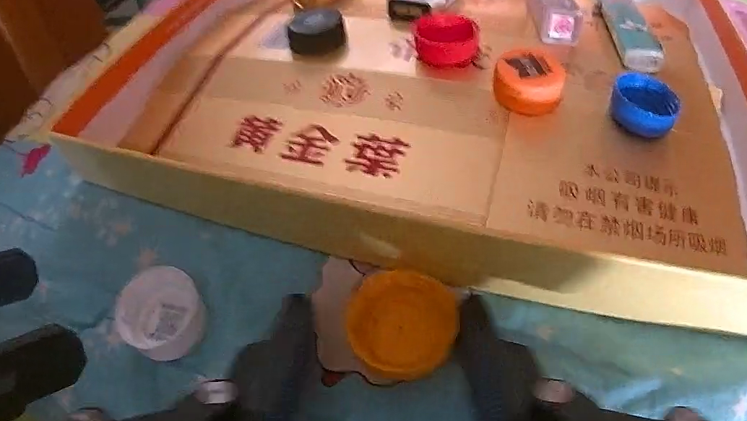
* **the orange cap @ (399,317) width estimate (centimetres):** 3.1
* **the orange disc @ (527,75) vs the orange cap @ (399,317) farther:** orange disc
* **estimated 3D distance, the black cap @ (318,30) to the orange cap @ (399,317) (centimetres):** 14.4
* **larger camera distance the blue cap @ (644,105) or the black cap @ (318,30):** black cap
